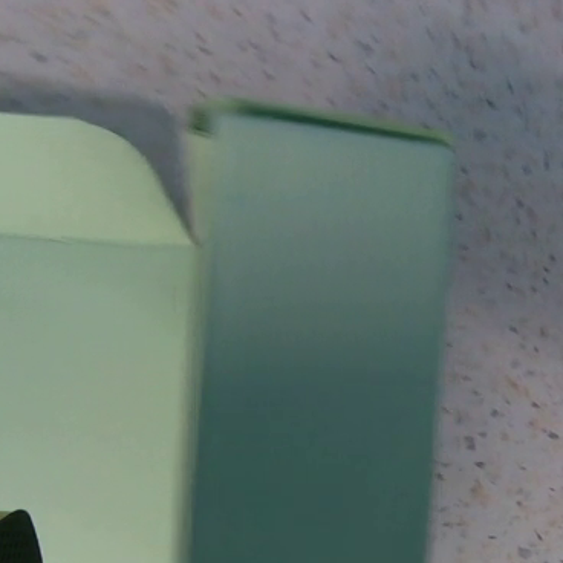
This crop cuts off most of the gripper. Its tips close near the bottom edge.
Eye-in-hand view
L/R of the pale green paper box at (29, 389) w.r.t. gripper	left
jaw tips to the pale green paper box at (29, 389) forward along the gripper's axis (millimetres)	87
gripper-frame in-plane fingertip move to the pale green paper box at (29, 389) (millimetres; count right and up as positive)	-92, -29
